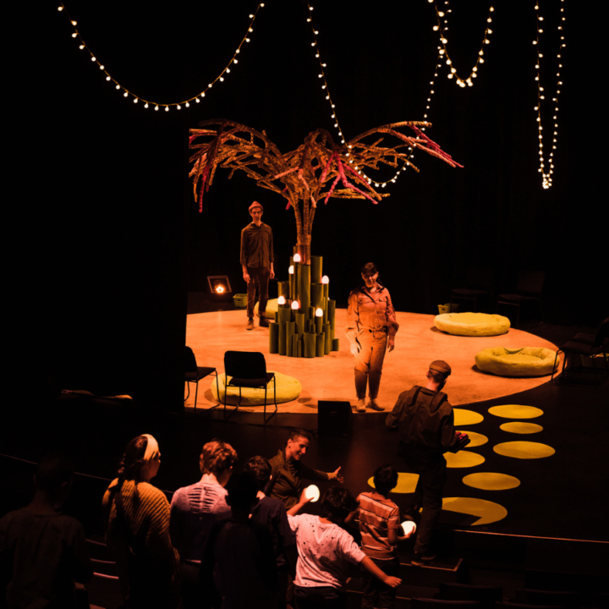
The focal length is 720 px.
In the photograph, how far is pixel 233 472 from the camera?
2.88m

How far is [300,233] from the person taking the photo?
29.6ft

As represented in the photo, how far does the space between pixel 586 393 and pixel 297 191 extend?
404cm

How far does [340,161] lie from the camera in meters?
7.65

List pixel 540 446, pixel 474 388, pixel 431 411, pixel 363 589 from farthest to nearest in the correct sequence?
pixel 474 388
pixel 540 446
pixel 431 411
pixel 363 589

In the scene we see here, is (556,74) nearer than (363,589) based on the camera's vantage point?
No

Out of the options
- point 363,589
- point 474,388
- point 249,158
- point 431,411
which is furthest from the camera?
point 249,158

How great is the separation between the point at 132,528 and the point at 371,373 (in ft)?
13.0

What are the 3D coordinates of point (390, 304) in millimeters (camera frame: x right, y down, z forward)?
(809, 4, 6746)

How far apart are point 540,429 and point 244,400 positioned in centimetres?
277

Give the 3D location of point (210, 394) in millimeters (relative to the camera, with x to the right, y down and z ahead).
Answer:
(-980, 936, 7438)

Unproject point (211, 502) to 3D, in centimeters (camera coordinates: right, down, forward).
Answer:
(-42, 88, 319)

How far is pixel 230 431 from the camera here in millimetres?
6246

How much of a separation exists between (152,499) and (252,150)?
5.88m

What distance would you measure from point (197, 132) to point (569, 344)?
4.92 metres

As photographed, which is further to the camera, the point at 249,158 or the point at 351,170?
the point at 249,158

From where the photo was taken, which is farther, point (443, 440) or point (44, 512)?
point (443, 440)

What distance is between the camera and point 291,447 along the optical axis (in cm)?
394

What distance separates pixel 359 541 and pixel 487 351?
5.19 metres

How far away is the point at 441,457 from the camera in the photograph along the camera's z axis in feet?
14.2

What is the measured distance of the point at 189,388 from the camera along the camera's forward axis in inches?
291

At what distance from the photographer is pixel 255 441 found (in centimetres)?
602

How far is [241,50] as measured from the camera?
39.1ft
